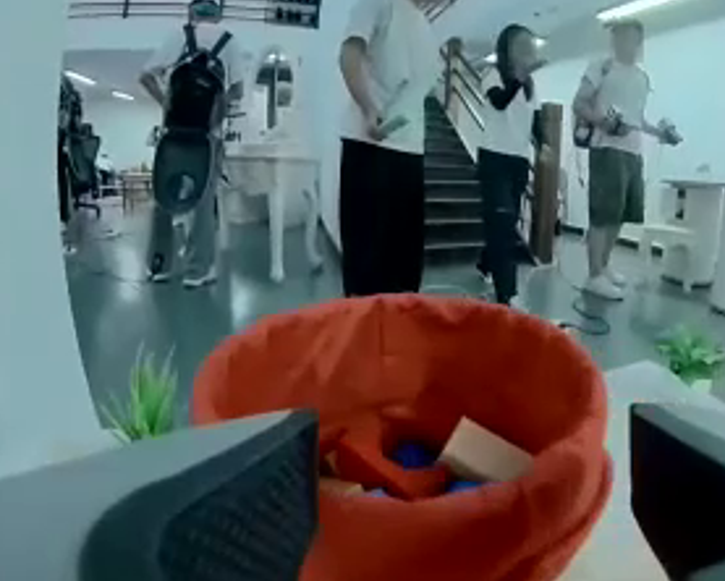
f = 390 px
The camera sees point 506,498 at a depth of 10 centimetres.
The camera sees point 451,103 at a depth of 427 centimetres.
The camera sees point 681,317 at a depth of 176 centimetres.
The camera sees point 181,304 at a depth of 222 centimetres.
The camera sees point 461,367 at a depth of 25 centimetres.
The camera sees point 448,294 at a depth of 229 centimetres.
